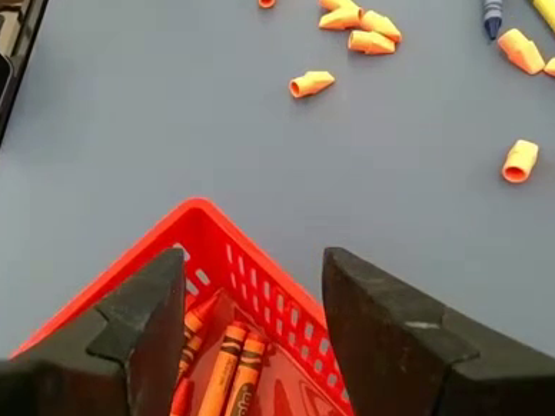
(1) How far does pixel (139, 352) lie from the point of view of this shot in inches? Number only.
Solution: 2.4
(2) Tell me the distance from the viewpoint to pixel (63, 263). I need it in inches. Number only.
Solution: 9.4
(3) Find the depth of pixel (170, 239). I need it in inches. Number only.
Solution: 7.0
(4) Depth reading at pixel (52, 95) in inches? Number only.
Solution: 11.7
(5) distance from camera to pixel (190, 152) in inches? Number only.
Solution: 10.2
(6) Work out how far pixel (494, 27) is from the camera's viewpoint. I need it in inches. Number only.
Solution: 10.4
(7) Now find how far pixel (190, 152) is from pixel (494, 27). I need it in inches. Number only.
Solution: 7.0
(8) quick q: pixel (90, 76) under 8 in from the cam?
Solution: No
